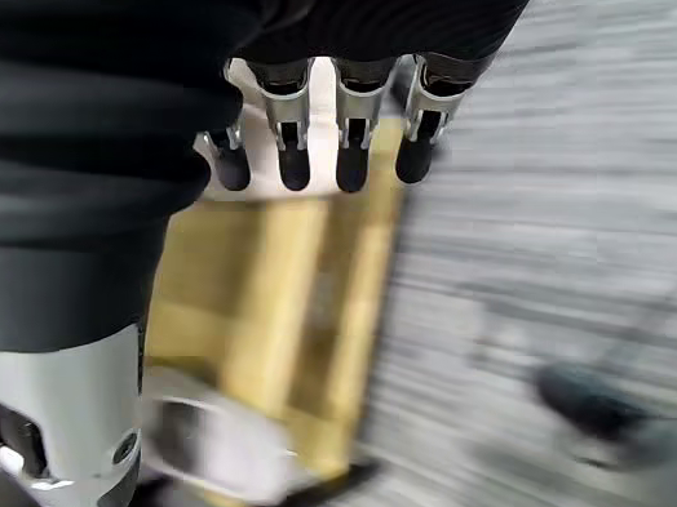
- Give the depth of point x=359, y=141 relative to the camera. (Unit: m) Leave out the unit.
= 0.163
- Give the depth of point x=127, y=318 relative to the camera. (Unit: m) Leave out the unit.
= 0.067
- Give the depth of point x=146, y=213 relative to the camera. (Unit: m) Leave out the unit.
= 0.058
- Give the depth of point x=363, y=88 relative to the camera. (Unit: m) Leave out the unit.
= 0.132
